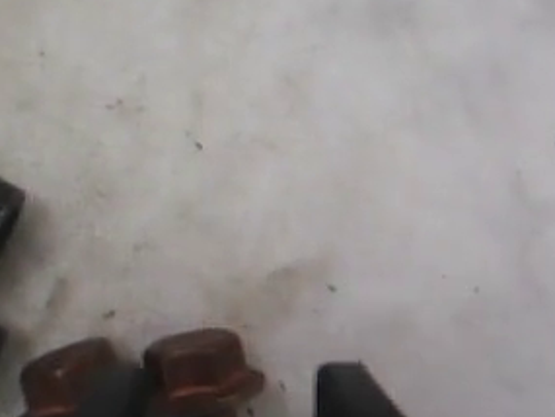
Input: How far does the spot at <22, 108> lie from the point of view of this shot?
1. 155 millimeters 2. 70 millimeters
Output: 1.
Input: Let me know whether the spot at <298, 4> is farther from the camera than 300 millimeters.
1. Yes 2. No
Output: 2.
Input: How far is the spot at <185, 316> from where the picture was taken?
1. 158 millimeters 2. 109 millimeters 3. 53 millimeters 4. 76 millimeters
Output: 1.
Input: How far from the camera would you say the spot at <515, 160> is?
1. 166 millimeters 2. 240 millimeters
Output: 1.
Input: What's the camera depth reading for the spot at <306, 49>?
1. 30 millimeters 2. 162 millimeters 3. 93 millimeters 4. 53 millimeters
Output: 2.
